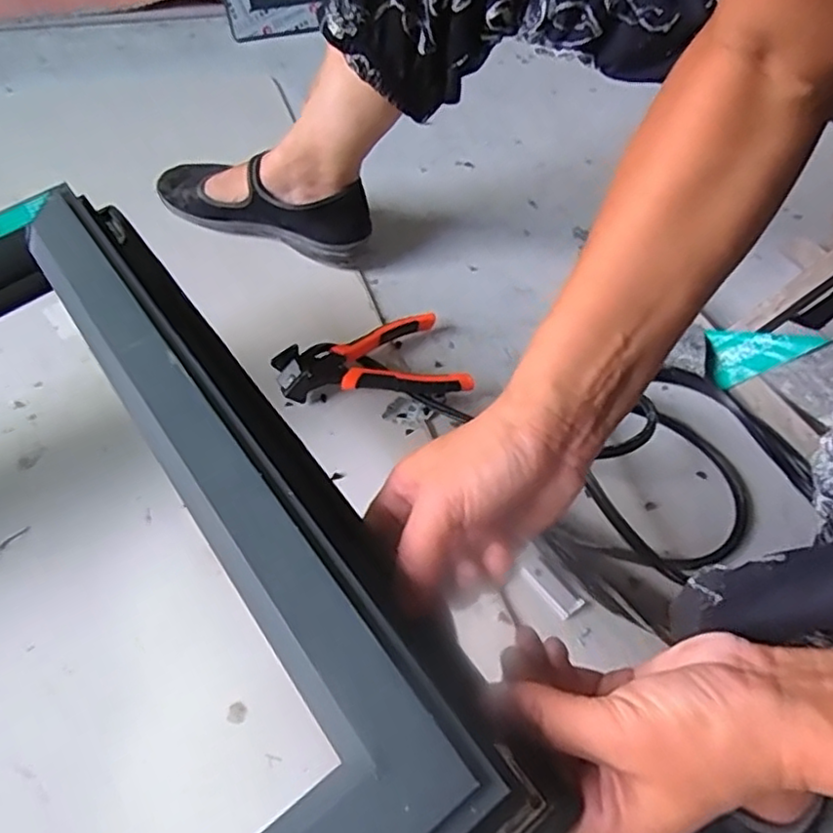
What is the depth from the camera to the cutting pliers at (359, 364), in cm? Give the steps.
Edges: (271, 361), (474, 386)
Real span across the line of sight: about 18.5 cm
Apparent span = sqrt((474 - 271)^2 + (386 - 361)^2) = 205 px
Focal length: about 640 px
Distance = focal length * real span / apparent span = 640 * 18.5 / 205 = 57.8 cm
